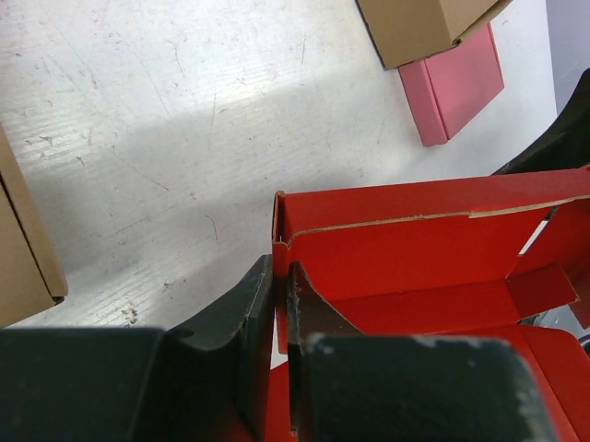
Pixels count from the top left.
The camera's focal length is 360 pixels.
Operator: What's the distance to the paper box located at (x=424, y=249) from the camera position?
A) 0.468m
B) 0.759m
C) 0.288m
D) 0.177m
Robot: D) 0.177m
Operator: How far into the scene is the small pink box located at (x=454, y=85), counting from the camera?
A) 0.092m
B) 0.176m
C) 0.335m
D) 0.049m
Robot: C) 0.335m
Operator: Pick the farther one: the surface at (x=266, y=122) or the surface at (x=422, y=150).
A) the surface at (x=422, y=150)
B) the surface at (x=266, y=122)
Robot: A) the surface at (x=422, y=150)
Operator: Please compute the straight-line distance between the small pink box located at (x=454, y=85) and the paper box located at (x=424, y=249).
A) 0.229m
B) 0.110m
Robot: A) 0.229m
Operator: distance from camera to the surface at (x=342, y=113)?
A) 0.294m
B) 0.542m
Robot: A) 0.294m
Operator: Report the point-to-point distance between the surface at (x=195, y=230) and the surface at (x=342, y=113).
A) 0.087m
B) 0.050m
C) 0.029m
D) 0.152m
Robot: D) 0.152m
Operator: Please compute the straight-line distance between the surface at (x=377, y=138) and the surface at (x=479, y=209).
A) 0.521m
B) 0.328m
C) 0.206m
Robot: C) 0.206m
